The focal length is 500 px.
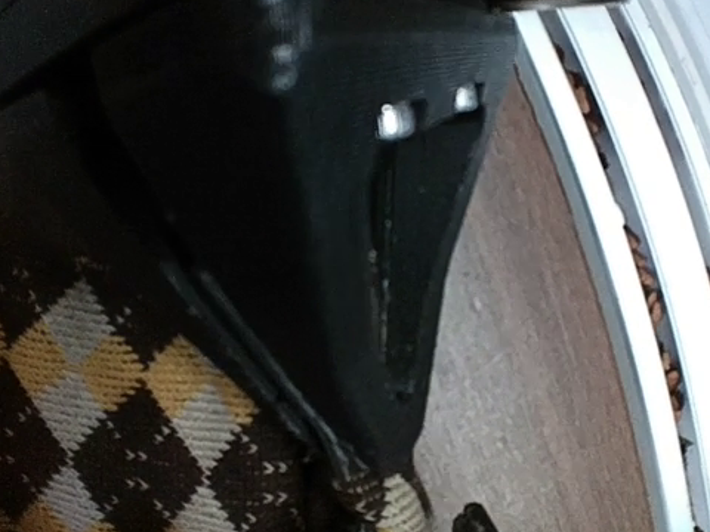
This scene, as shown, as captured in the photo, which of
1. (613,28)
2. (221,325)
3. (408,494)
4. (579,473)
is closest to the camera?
(221,325)

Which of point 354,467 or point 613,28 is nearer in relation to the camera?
point 354,467

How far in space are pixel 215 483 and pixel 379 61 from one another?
0.08 meters

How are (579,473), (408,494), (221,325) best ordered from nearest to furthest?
(221,325) < (408,494) < (579,473)

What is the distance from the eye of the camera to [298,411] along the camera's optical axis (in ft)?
0.25

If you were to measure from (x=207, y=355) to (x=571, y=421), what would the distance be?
90mm

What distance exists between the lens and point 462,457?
0.346 feet

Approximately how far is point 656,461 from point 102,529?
5.52 inches

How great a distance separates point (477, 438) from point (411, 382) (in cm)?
3.7

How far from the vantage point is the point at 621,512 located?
112 mm

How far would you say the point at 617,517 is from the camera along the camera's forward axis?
0.364 ft

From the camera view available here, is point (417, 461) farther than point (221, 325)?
Yes

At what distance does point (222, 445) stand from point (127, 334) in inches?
1.12

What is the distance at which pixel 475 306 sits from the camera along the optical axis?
4.37 inches

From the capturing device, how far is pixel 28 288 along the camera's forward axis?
0.288ft

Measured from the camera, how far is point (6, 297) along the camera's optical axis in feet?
0.28

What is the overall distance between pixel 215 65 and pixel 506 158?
0.10m

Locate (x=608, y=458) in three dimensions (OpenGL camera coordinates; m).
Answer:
(0.066, -0.052, -0.113)

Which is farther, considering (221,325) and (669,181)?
(669,181)

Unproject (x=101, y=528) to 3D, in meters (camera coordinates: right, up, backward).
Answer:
(-0.053, -0.053, -0.084)

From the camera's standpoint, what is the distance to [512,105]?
12.0 centimetres

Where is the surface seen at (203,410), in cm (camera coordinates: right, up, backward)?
(-3.0, -2.8, -9.1)

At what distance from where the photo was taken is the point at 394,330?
83 mm
